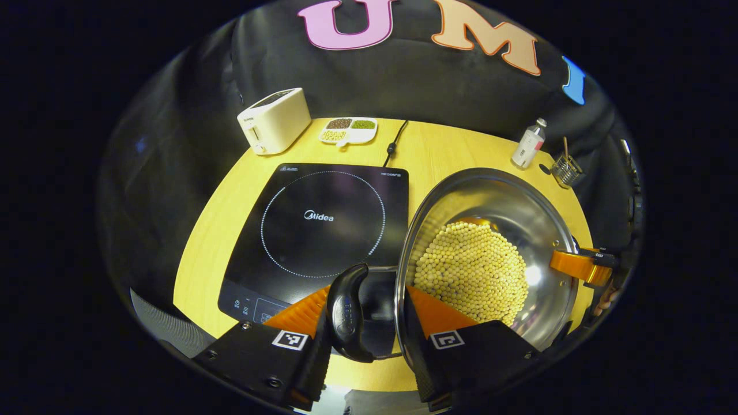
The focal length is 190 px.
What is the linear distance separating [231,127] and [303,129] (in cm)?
35.2

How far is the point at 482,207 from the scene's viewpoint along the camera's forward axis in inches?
8.38

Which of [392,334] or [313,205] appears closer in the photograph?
[392,334]

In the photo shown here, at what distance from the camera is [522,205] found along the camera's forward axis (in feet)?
0.618

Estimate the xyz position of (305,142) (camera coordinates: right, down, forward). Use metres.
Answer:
(-0.184, -0.226, 0.474)

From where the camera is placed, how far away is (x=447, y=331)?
6.6cm

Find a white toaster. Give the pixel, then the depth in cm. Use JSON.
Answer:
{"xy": [274, 120], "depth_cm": 35.5}

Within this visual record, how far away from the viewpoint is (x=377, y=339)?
16.1cm

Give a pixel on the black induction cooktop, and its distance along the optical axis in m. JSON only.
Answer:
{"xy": [323, 219], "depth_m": 0.264}

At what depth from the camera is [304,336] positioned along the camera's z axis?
2.52 inches

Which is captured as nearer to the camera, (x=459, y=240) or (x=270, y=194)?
(x=459, y=240)

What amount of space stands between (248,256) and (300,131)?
0.436 m

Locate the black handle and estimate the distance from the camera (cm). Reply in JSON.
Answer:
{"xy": [346, 311], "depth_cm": 9.9}

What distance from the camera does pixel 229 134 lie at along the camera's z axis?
51.2cm

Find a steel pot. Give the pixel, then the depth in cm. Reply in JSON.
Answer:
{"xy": [519, 207], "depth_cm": 19.3}

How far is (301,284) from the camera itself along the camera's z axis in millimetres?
207

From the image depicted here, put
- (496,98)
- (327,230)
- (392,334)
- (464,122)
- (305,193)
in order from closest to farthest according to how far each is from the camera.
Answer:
(392,334)
(327,230)
(305,193)
(496,98)
(464,122)

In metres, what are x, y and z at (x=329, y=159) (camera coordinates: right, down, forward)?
(-0.096, -0.144, 0.422)

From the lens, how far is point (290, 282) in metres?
0.208

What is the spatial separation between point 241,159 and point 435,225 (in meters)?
0.578

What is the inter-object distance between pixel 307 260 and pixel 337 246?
0.149ft
